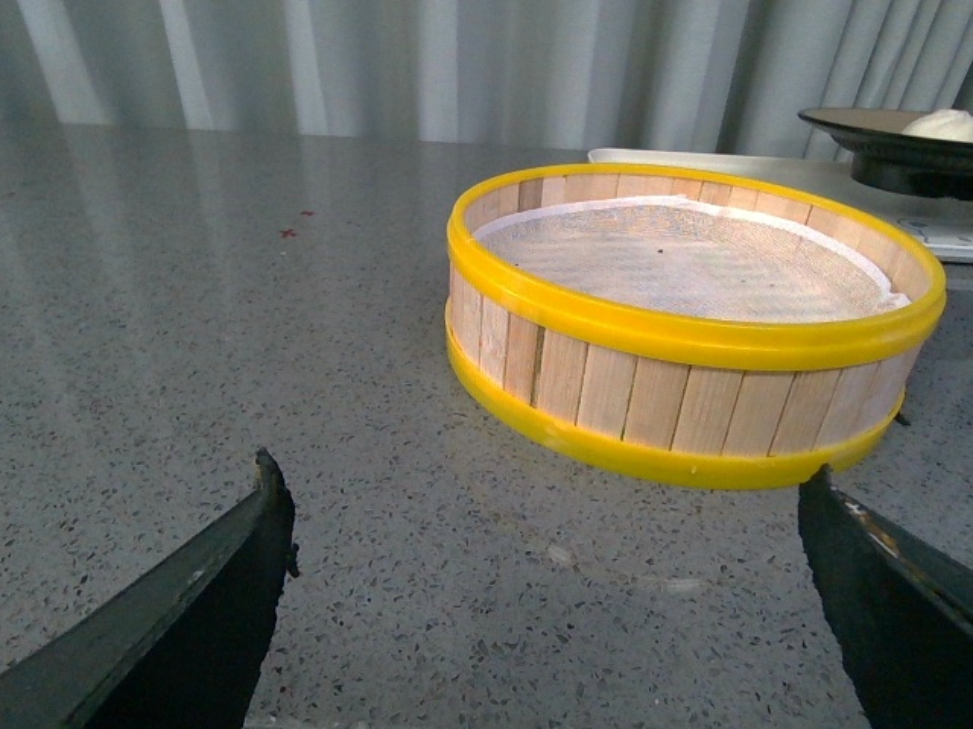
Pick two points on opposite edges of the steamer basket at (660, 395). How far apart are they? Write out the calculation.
True size: about 18.1 cm
Edges: (450, 290), (913, 362)
Size in pixels = sqrt((913 - 450)^2 + (362 - 290)^2) = 469 px
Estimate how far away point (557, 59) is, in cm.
68.7
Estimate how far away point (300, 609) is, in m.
0.172
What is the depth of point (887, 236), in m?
0.293
